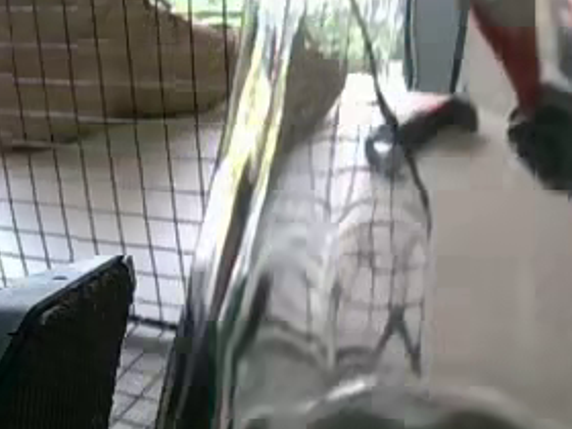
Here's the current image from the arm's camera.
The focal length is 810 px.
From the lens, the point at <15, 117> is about 54 centimetres away.
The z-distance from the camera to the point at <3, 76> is 53 centimetres.
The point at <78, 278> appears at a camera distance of 9 centimetres.
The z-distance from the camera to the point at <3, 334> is 7 centimetres.
